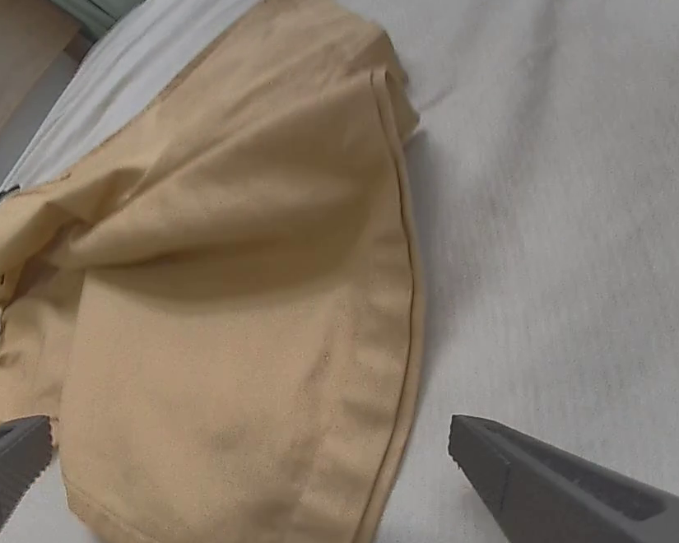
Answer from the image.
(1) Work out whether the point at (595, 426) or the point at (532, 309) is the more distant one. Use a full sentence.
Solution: Comparing the point at (532, 309) and the point at (595, 426), the more distant object is the point at (532, 309).
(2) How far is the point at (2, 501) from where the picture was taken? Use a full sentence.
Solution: In camera coordinates, the point at (2, 501) has a depth of 6.2cm.
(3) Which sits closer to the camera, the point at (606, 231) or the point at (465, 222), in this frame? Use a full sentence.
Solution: Checking the point at (606, 231) against the point at (465, 222), the one with less depth is the point at (606, 231).
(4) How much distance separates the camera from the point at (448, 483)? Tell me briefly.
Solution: From the lens, the point at (448, 483) is about 11.1cm away.
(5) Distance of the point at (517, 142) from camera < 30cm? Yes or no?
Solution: Yes
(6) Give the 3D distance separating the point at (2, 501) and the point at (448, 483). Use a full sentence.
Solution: Between the point at (2, 501) and the point at (448, 483), the distance is 10.5cm.
